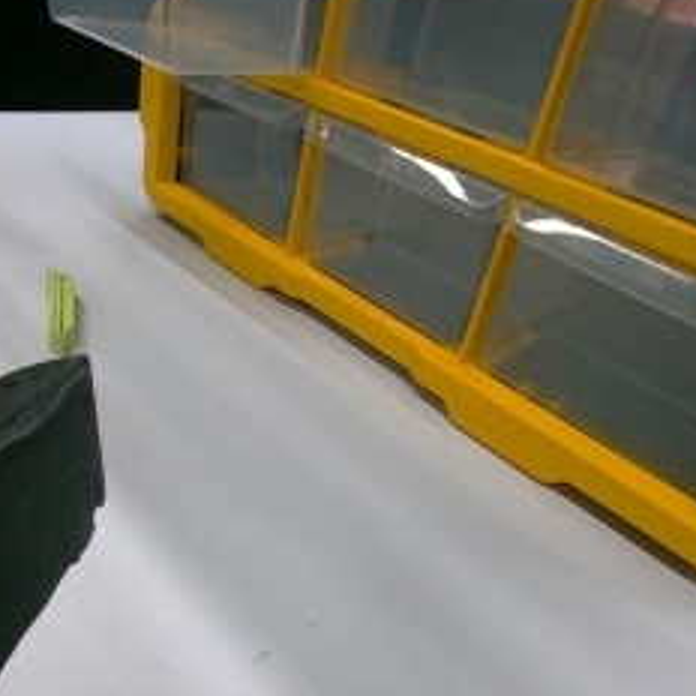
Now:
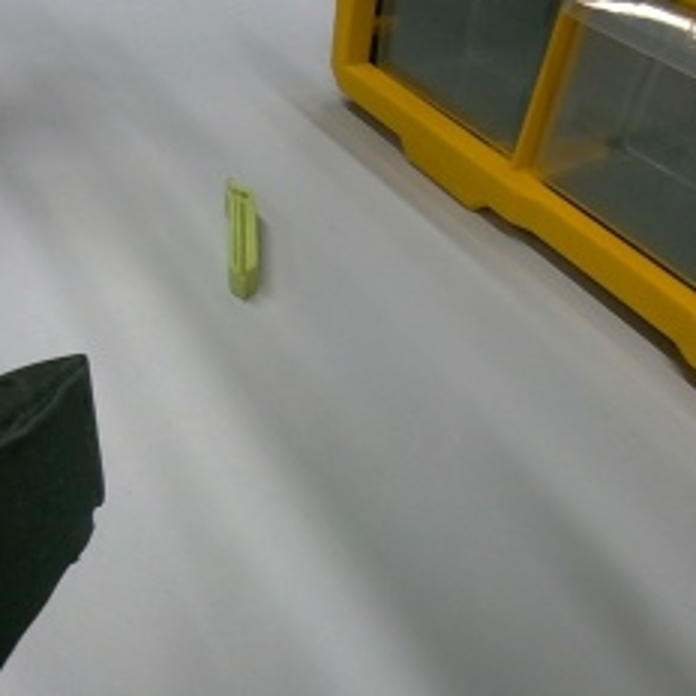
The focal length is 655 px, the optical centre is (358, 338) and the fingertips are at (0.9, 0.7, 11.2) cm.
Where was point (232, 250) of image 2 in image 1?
[52, 318]
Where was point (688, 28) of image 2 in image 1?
[381, 147]
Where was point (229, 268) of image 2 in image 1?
[49, 332]
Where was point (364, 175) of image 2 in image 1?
[171, 266]
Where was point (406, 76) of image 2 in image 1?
[207, 192]
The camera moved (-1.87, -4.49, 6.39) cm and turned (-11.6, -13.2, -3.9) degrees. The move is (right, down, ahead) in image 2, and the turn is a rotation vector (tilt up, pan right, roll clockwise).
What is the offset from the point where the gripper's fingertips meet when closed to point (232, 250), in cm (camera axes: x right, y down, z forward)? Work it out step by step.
In image 1: (52, 318)
Lens distortion: small
With the camera's turn undone = (52, 318) rotated by (11.6, 13.2, 3.9) degrees = (221, 174)
Parallax in y = 174 - 250 = -76 px
Pixels from centre = 174 - 338 = -164 px
Depth = (focal length · move down - pixels from centre · move ahead) / parallax = (655 · (-4.49) - (-164) · 6.39) / (-76) = (-2940.95 - (-1047.96)) / (-76) = -1892.99 / (-76) = 24.9 cm
Right of the camera = (x - centre x) · depth / focal length = (232 - 358) · 24.9 / 655 = -4.8 cm
Down from the camera = (y - centre y) · depth / focal length = (250 - 338) · 24.9 / 655 = -3.3 cm
From the fingertips = (right, down, depth) - fingertips = (-4.8, -3.3, 24.9) - (0.9, 0.7, 11.2) = (-5.7, -4.0, 13.7) cm
If I closed now, would that point be between the fingertips? no
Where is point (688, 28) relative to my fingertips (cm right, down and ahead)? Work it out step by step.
In image 1: (381, 147)
Lens distortion: small
With the camera's turn undone = (381, 147) rotated by (11.6, 13.2, 3.9) degrees = (565, -12)
Parallax in x = 565 - 688 = -123 px
Pixels from centre = 565 - 358 = 207 px
Depth = (focal length · move right - pixels from centre · move ahead) / parallax = (655 · (-1.87) - 207 · 6.39) / (-123) = (-1224.85 - 1322.73) / (-123) = -2547.58 / (-123) = 20.7 cm
Right of the camera = (x - centre x) · depth / focal length = (688 - 358) · 20.7 / 655 = 10.4 cm
Down from the camera = (y - centre y) · depth / focal length = (28 - 338) · 20.7 / 655 = -9.8 cm
From the fingertips = (right, down, depth) - fingertips = (10.4, -9.8, 20.7) - (0.9, 0.7, 11.2) = (9.5, -10.5, 9.5) cm
If I closed now, would that point be between the fingertips? no
